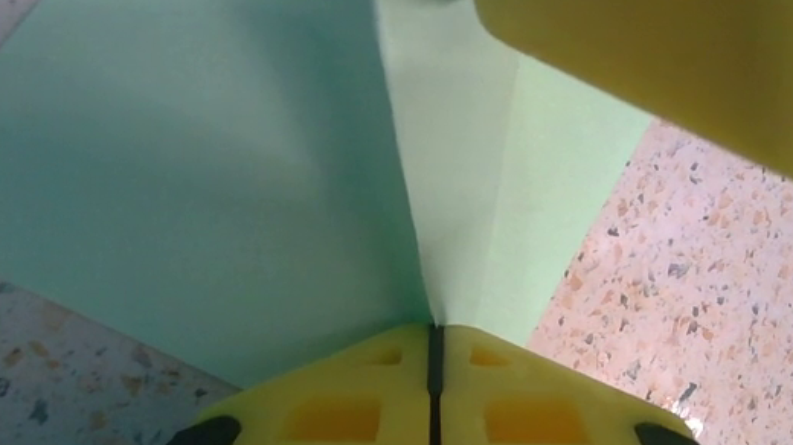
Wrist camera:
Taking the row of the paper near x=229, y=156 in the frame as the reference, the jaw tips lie below it.
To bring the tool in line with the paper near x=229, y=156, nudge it left.
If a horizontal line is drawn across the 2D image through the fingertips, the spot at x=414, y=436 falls below it.
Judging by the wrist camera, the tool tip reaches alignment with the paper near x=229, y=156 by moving up.
